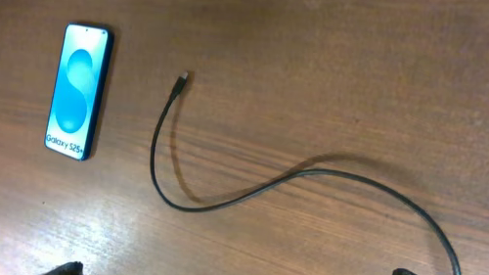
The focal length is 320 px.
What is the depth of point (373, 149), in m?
0.267
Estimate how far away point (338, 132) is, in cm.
27.8
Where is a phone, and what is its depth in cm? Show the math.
Position in the image: (88, 39)
Opposite edges: (65, 154), (91, 26)
Size in pixels = √((91 - 65)² + (154 - 26)²) = 131 px
Physical size ≈ 15.9 cm
Depth = focal length × physical size / size in pixels = 320 × 15.9 / 131 = 38.8 cm
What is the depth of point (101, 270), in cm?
38.2
